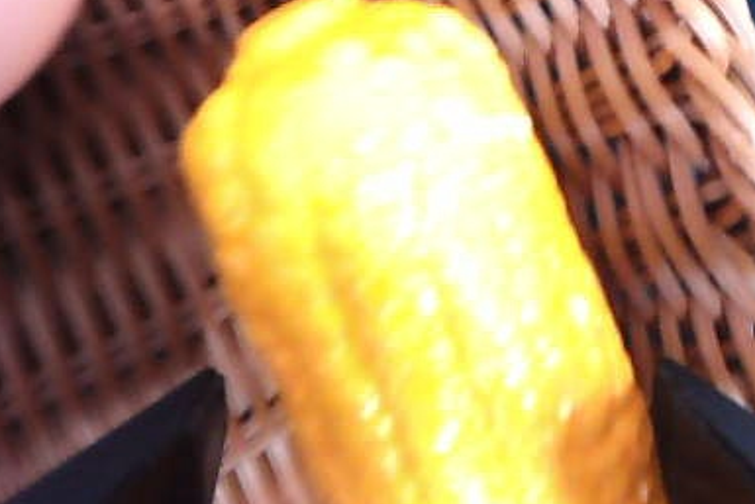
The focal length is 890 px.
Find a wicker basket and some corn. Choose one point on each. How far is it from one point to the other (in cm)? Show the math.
Wicker basket: pixel (644, 97), depth ~ 12.1 cm
Corn: pixel (428, 353), depth ~ 10.3 cm
Offset in the image plane ~ 4.3 cm
Depth offset = 12.1 - 10.3 = 1.8 cm
Distance = sqrt(offset in the image plane**2 + depth offset**2) = sqrt(4.3**2 + 1.8**2) = 4.7 cm
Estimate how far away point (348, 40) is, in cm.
10.4
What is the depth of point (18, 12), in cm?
11.1
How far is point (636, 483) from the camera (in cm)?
11.1
